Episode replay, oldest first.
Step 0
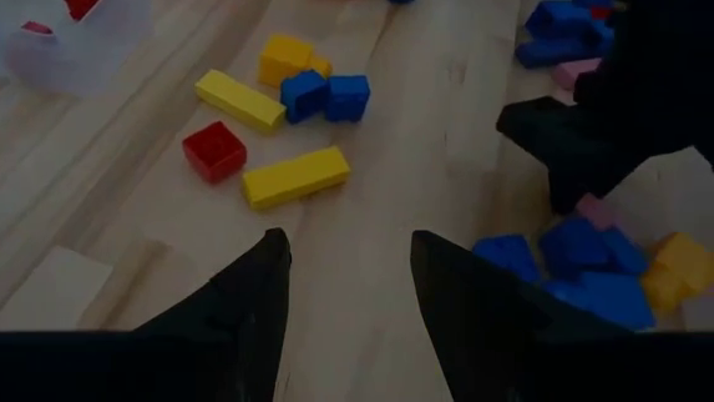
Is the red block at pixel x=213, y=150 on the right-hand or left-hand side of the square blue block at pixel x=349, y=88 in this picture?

left

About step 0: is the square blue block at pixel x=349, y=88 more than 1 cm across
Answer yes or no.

yes

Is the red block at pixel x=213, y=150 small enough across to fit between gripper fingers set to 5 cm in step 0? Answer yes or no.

yes

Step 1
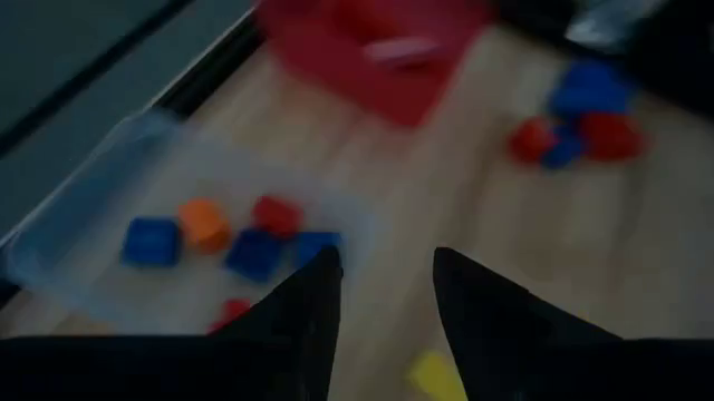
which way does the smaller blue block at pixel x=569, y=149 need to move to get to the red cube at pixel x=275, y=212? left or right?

left

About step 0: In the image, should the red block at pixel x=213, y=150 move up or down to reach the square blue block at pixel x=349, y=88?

up

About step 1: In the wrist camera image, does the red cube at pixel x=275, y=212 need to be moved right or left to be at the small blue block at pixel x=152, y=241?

left

